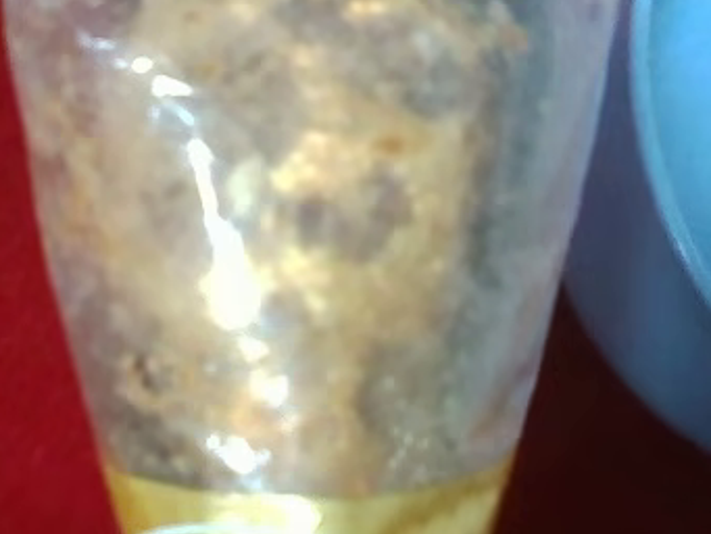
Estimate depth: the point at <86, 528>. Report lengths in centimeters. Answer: About 19 centimeters.
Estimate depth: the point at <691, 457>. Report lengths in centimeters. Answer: About 22 centimeters.
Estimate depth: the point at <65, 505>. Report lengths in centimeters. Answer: About 19 centimeters.
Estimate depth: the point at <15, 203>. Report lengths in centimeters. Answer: About 20 centimeters.
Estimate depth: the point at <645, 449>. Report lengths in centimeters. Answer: About 22 centimeters.
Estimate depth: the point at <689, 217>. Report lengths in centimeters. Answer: About 23 centimeters.
